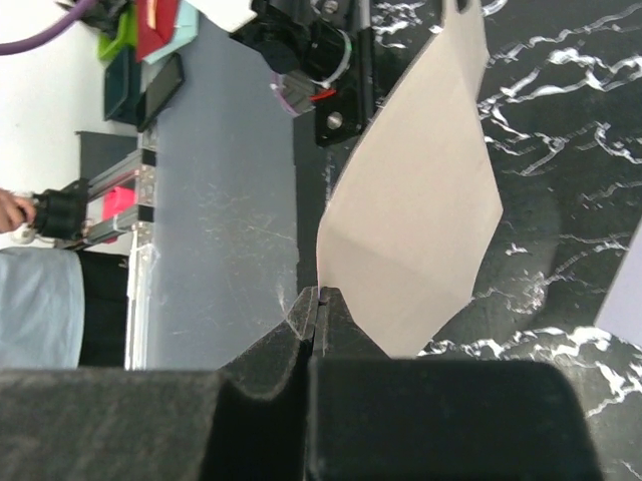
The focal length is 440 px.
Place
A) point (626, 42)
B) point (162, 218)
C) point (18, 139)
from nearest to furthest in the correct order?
point (626, 42) → point (162, 218) → point (18, 139)

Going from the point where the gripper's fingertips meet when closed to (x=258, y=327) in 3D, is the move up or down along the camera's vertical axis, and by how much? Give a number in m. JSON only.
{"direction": "down", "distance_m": 0.092}

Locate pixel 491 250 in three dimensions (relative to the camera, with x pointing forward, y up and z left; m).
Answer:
(0.361, -0.008, -0.144)

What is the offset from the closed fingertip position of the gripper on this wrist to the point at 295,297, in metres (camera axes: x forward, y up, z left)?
(0.370, -0.048, 0.030)

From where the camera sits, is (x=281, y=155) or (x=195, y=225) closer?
(x=281, y=155)

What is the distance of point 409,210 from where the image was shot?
0.561 ft

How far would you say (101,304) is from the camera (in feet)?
3.149

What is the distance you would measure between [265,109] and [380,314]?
484mm

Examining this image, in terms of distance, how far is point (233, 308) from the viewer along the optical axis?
23.88 inches

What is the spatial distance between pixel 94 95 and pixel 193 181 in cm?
191.2

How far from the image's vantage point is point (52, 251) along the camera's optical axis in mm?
919

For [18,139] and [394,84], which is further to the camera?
[18,139]

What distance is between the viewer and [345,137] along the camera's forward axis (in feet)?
1.615

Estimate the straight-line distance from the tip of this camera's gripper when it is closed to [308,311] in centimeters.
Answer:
3.3

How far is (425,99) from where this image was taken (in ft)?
0.494

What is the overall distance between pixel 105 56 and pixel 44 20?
0.281m

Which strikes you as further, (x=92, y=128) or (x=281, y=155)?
(x=92, y=128)

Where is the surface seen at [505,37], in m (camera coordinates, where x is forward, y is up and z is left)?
(0.377, 0.180, -0.163)

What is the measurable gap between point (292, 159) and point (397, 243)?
40.1 centimetres

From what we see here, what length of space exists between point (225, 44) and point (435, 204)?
640 mm

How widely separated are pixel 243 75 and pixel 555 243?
514mm

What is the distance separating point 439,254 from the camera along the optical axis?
8.28 inches

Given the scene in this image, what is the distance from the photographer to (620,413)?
28.3 centimetres

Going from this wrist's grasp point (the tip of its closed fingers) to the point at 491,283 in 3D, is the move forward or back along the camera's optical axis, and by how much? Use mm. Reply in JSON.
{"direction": "forward", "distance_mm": 209}

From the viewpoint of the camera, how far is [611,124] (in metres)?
0.310

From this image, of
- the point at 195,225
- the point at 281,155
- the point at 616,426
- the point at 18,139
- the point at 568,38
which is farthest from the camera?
the point at 18,139

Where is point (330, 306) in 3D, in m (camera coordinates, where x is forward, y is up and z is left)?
(0.121, -0.018, -0.003)
